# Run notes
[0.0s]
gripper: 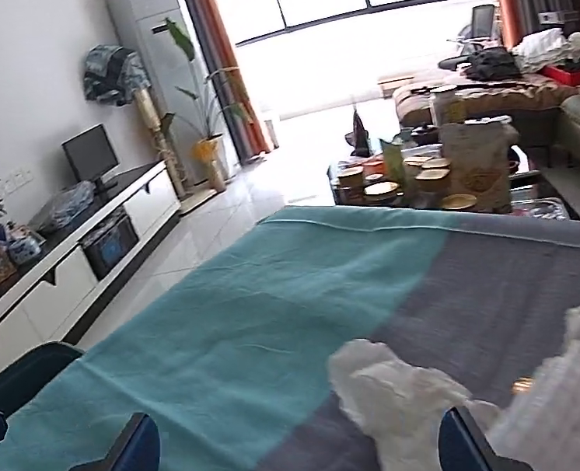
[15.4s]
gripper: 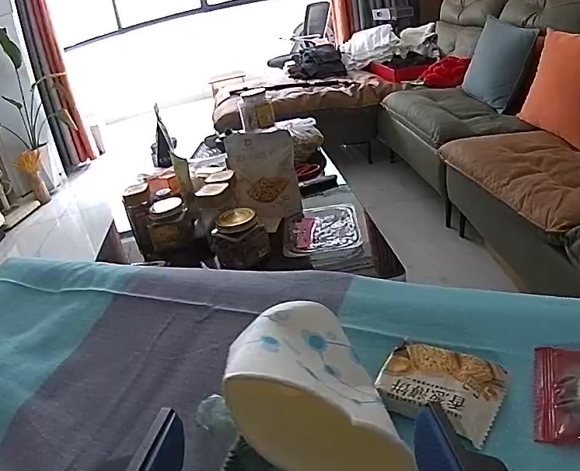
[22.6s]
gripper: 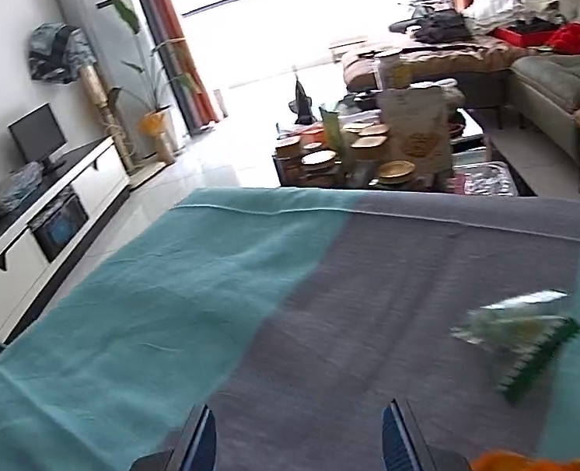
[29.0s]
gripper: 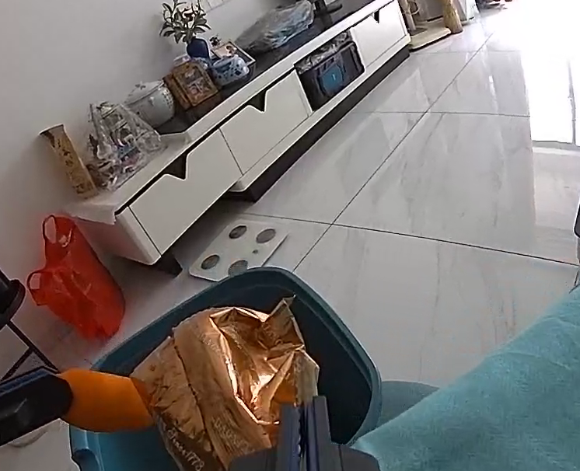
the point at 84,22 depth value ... 155.2 cm
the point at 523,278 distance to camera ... 108.1 cm
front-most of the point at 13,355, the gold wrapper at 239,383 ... the gold wrapper at 239,383
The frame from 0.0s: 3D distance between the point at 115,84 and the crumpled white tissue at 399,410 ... 319.0 cm
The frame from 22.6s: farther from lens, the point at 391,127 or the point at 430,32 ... the point at 430,32
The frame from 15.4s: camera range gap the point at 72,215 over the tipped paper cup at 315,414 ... 252.9 cm
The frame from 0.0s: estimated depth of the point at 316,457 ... 21.5 cm
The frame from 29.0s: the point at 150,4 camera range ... 174.1 cm
